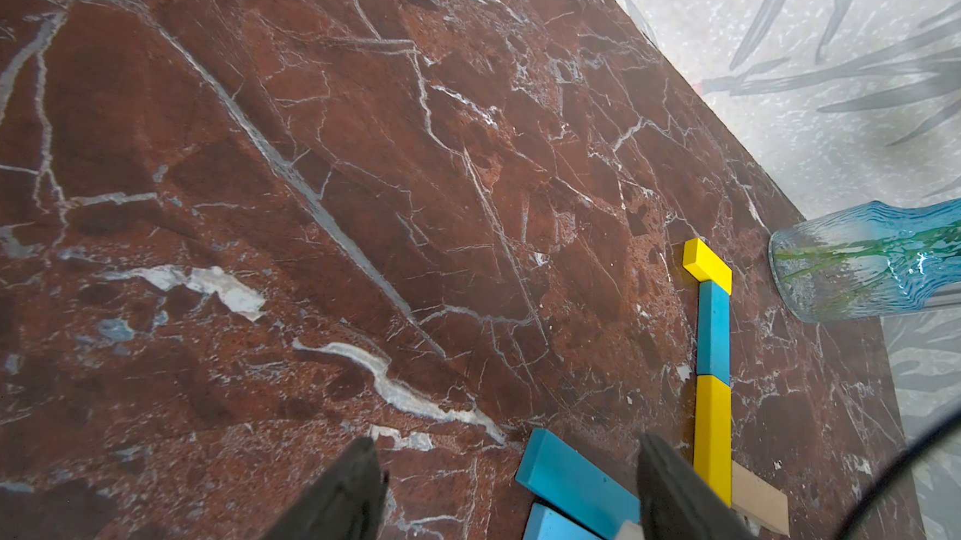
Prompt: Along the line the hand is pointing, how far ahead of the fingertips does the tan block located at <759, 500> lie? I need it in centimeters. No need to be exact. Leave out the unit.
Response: 13

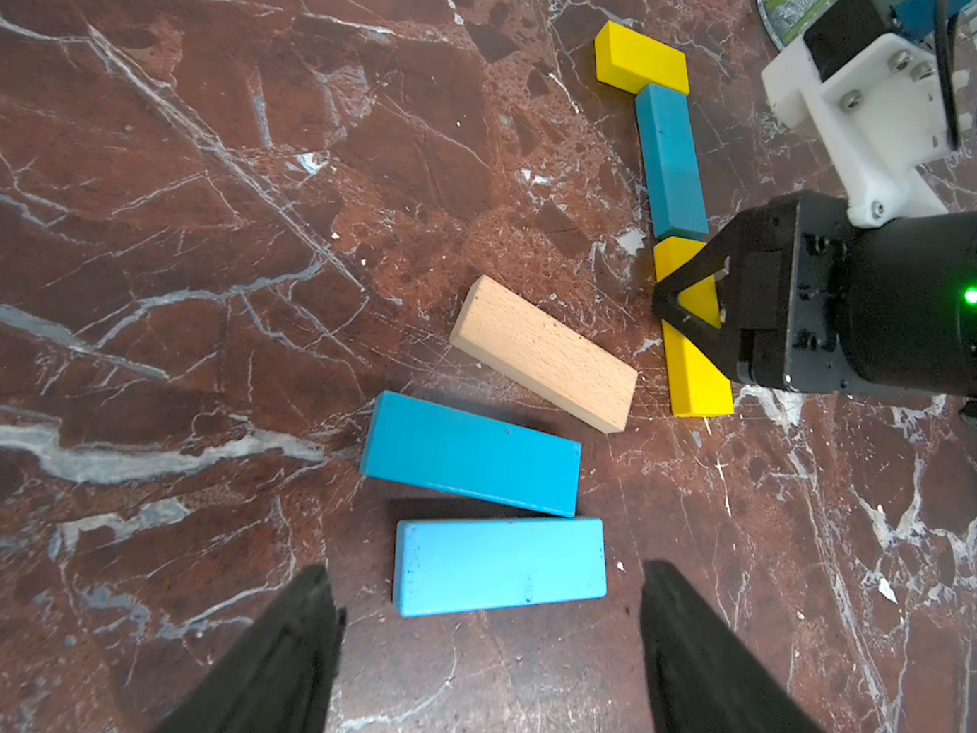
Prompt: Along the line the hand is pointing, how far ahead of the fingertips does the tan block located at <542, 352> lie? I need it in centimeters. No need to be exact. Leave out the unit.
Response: 12

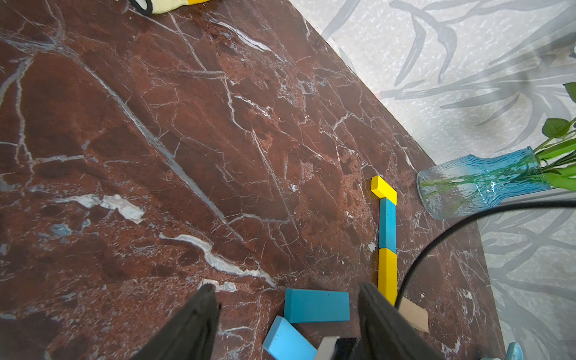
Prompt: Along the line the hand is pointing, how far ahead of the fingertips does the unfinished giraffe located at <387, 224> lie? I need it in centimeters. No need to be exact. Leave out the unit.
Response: 22

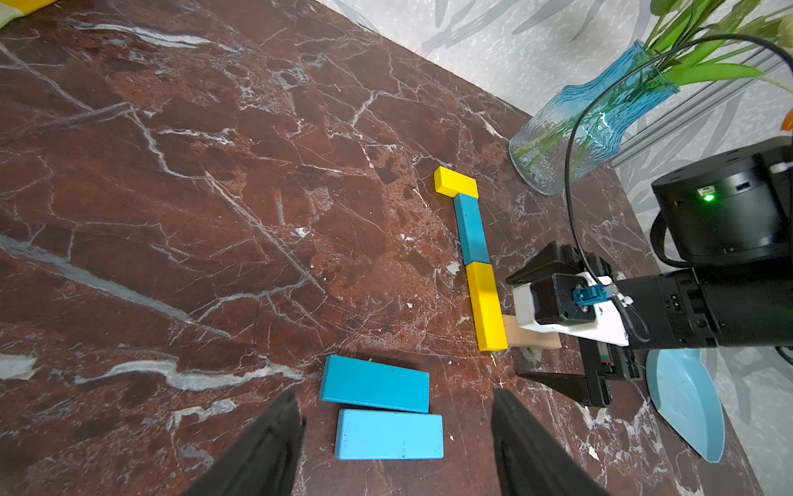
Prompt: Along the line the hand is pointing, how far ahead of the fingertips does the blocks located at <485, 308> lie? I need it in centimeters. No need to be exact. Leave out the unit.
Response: 18

